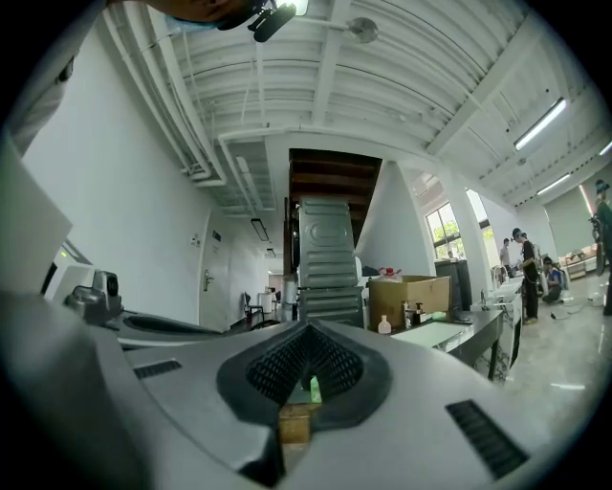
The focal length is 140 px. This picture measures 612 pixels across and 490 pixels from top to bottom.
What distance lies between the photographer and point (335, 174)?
195.3 centimetres

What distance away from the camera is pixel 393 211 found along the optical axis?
1.770m

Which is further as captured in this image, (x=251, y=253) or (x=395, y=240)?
(x=251, y=253)

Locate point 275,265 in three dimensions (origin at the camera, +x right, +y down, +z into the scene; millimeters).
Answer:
(-912, 489, 3920)

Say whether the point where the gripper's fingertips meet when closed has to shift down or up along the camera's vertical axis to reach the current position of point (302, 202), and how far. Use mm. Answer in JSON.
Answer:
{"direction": "up", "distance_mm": 467}

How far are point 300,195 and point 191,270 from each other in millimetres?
1861

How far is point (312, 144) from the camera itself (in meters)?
1.424

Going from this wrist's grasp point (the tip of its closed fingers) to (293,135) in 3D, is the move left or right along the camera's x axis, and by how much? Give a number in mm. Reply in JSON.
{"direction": "left", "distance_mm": 159}

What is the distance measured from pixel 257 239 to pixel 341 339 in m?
4.046

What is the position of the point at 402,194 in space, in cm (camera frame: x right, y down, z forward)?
(117.9, -67.3, 158.1)

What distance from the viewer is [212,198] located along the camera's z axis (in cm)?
216.5

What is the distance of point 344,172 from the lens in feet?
6.283

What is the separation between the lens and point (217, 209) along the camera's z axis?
2346 millimetres

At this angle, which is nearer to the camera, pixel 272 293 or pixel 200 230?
pixel 200 230

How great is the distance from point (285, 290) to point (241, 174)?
5.590 feet

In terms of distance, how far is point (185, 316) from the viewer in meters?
1.360

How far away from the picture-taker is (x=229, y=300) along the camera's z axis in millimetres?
2670

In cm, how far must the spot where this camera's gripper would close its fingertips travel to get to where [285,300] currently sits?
190.8

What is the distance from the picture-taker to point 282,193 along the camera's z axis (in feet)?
7.309

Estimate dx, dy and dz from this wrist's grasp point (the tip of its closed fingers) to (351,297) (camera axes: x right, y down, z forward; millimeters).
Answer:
(350, 344, 1001)

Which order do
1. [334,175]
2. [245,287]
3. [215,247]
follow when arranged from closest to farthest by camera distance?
[334,175], [215,247], [245,287]

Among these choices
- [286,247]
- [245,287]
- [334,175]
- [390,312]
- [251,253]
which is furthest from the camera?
[251,253]

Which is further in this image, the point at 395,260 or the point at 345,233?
the point at 395,260

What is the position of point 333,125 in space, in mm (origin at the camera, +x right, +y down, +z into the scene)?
(262, -1314, 1270)

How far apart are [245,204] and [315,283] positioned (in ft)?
6.969

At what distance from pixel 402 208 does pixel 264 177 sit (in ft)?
6.824

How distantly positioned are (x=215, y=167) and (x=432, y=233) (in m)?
5.124
